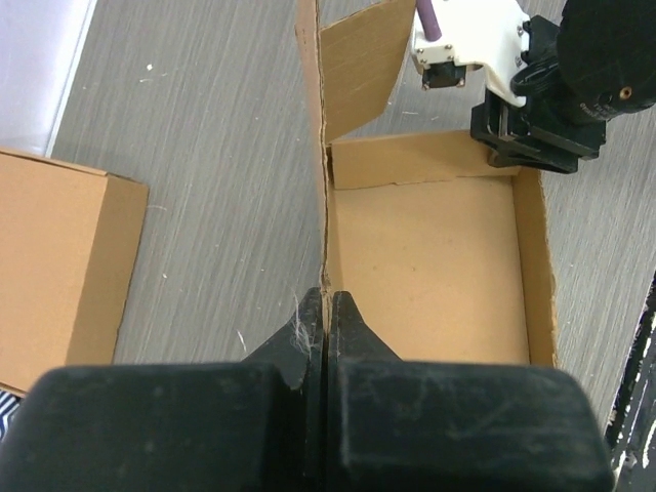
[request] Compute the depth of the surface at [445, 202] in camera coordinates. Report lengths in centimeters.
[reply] About 39.8 centimeters.
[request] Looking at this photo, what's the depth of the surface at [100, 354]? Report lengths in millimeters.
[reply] 466 millimeters from the camera.
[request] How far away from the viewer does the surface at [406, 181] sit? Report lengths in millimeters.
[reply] 399 millimeters from the camera.
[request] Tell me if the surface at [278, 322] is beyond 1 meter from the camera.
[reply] no
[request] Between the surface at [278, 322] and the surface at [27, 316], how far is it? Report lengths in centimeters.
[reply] About 27.6 centimeters, straight-line.
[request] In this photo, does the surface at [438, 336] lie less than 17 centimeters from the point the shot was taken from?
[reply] no
